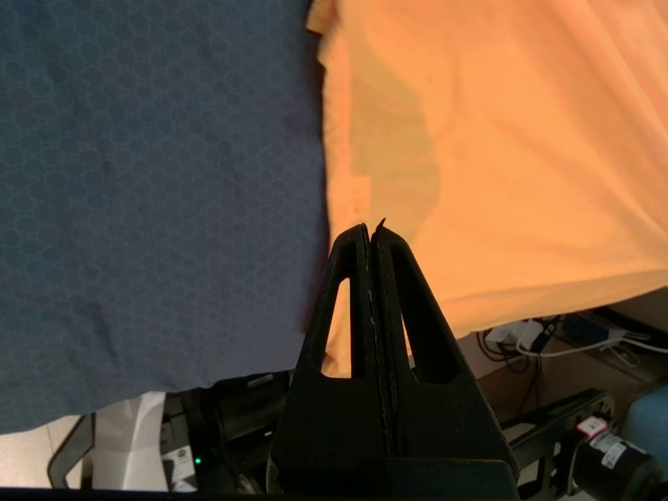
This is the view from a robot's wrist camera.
- Find which of the point at (250, 161) and the point at (655, 179) lies farther from the camera.
- the point at (655, 179)
- What's the distance to the point at (574, 74) from the camera position? No need to be exact.
- ~31 centimetres
- Which would the camera see as farther away: the point at (28, 144) or the T-shirt located at (544, 140)?
- the T-shirt located at (544, 140)
- Need depth of the point at (42, 64) from the camera. No need to be exact.
- ~16 centimetres
- Estimate the true distance between the point at (250, 161) and the point at (42, 64). No need to be exact.
- ~9 centimetres
